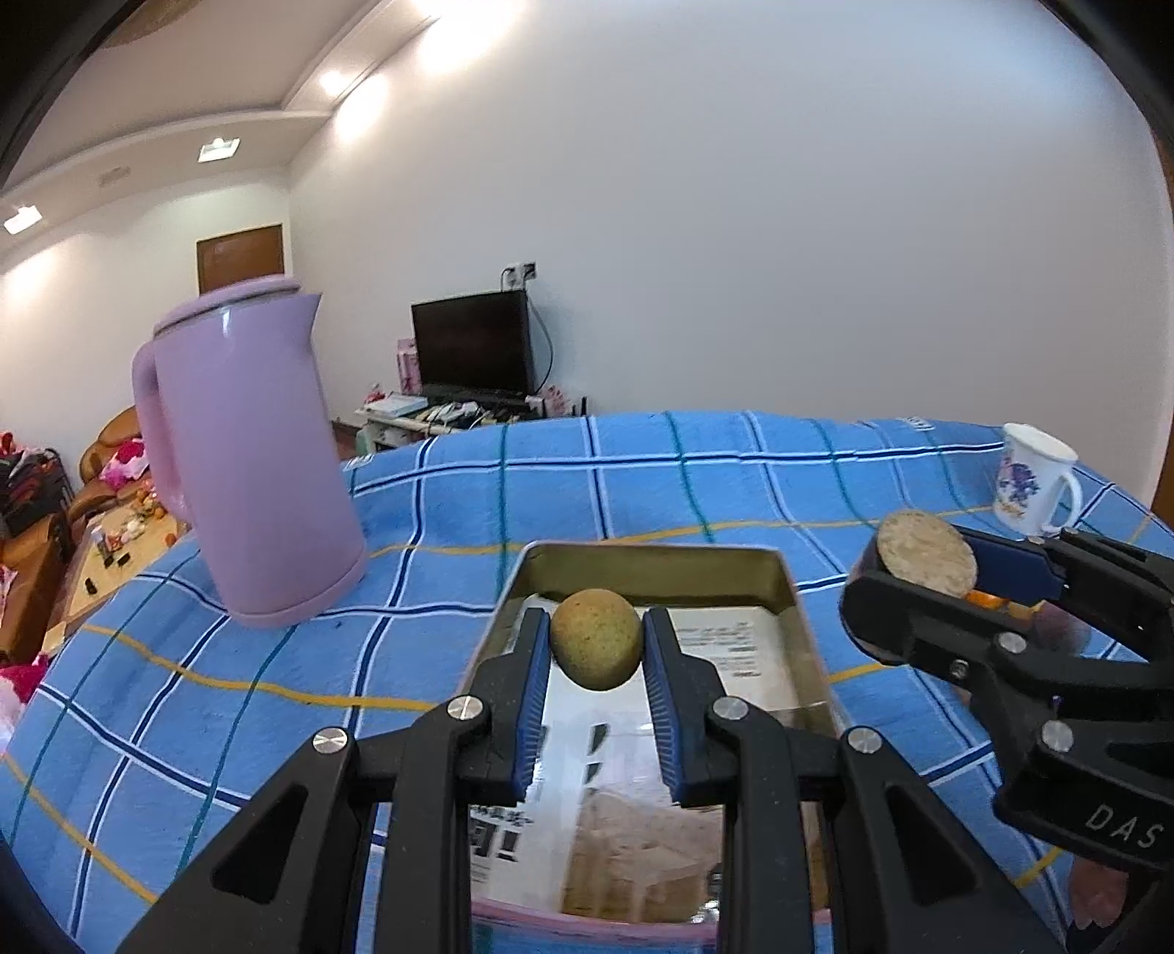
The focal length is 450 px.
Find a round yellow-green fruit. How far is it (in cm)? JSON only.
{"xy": [596, 641], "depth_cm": 10.6}
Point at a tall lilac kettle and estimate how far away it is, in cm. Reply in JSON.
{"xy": [238, 439], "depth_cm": 21.2}
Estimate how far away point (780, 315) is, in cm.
124.1
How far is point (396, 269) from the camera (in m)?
2.201
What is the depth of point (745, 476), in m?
0.384
